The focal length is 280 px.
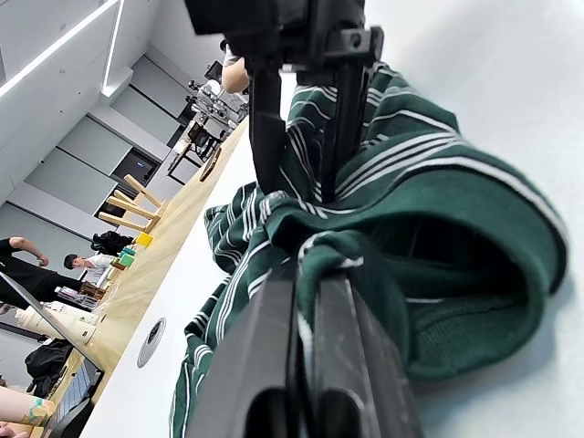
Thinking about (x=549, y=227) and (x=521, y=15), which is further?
(x=521, y=15)

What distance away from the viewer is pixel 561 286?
0.307ft

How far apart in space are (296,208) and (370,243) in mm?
36

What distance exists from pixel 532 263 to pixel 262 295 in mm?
78

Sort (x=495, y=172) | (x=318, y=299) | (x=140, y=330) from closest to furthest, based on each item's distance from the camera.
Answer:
(x=318, y=299) < (x=495, y=172) < (x=140, y=330)

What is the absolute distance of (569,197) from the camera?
4.09 inches

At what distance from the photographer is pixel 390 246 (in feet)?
0.35

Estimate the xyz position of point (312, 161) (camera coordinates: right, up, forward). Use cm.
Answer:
(0.9, 5.0, 18.1)

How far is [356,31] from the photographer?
0.14 m

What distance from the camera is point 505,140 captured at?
0.14 m

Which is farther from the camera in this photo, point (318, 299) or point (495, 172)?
point (495, 172)

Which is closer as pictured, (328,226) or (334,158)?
(328,226)

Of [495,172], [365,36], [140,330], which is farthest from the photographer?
[140,330]

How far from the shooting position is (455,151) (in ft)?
0.34

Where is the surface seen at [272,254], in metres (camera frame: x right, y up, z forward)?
(-0.010, -0.006, 0.106)

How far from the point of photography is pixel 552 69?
13.5 cm

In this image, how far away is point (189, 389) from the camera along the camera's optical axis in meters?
0.18

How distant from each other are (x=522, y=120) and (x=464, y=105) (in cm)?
4.1

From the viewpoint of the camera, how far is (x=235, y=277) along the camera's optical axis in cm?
14.7

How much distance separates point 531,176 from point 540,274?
0.196 ft

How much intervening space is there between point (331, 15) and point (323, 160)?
71 mm

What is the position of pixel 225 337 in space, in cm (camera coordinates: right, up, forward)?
(-1.7, -2.3, 6.4)

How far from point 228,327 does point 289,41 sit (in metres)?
0.15
